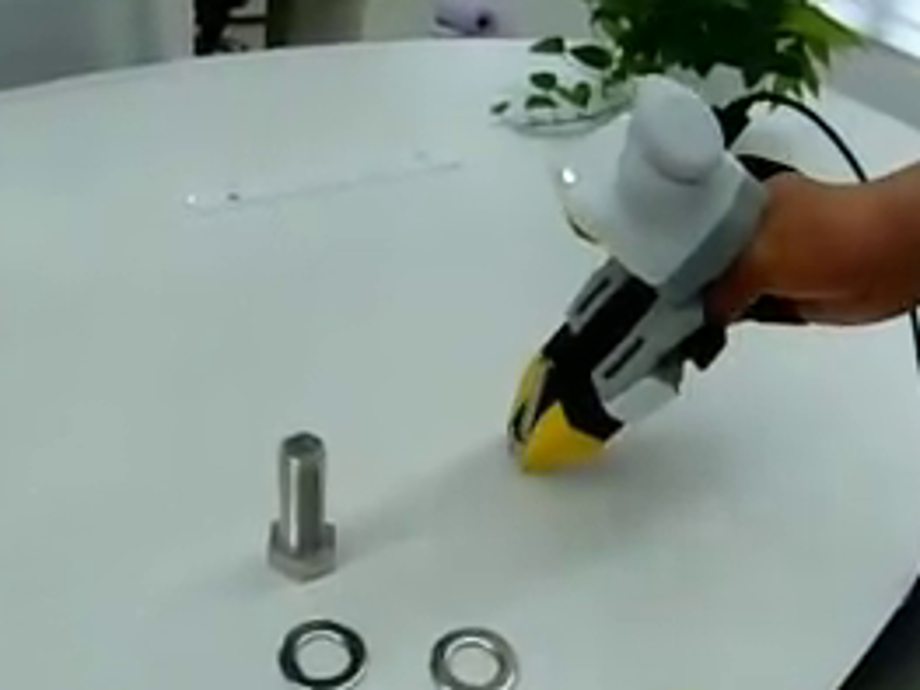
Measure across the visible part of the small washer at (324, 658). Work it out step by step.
True size ~ 3.6 cm
Edges: (278, 658), (365, 658)
Size in the image = 365 - 278 = 87 px
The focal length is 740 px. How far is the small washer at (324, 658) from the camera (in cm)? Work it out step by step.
Distance = focal length * true size / size in the image = 740 * 3.6 / 87 = 30.6 cm
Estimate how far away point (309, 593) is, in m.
0.318
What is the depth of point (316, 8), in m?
3.048
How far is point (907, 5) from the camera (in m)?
1.808
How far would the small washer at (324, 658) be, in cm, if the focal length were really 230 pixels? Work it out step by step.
Distance = focal length * true size / size in the image = 230 * 3.6 / 87 = 9.5 cm
